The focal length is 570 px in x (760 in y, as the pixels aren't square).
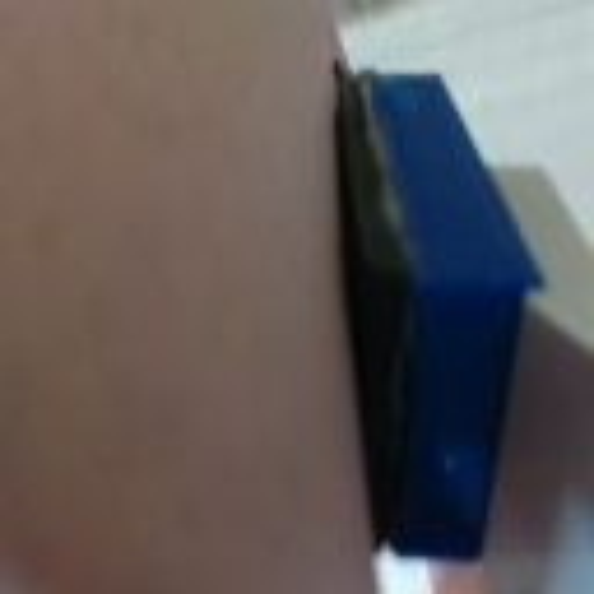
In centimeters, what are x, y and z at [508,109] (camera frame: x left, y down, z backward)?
(-5.1, -3.4, -14.1)

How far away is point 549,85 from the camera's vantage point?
0.454ft

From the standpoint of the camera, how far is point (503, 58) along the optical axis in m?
0.14

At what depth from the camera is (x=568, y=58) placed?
0.14 m

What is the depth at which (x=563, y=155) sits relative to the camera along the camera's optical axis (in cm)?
14.8

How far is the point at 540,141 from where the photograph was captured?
0.15 m

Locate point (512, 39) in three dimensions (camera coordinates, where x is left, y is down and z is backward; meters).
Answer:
(-0.049, -0.044, -0.132)

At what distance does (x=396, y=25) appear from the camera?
0.427 ft

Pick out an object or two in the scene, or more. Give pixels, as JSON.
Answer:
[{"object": "pink mug", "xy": [164, 303]}]

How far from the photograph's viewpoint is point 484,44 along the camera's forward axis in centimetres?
13.3

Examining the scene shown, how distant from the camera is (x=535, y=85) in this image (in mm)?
138
